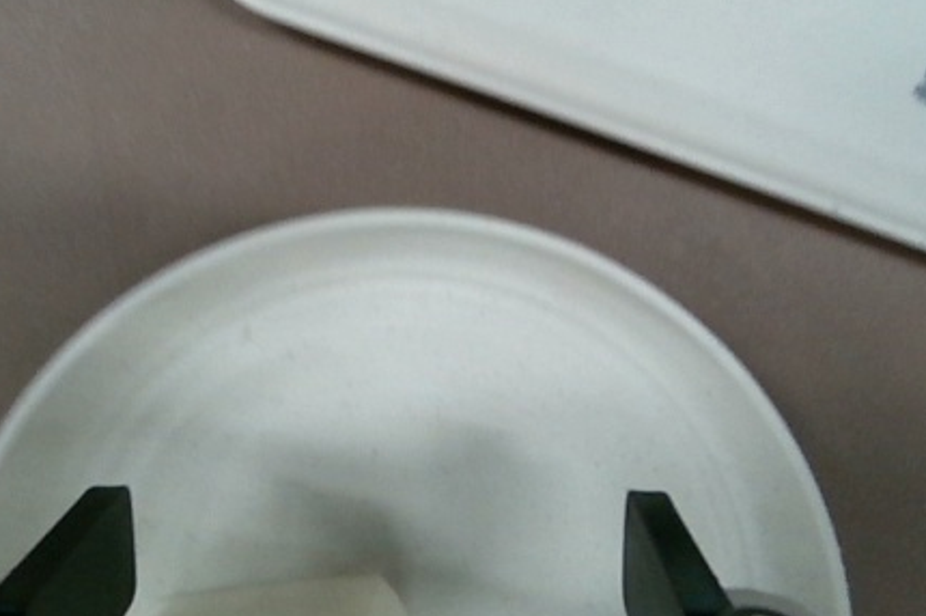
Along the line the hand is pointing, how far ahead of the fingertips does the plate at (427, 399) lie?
1.5 inches.
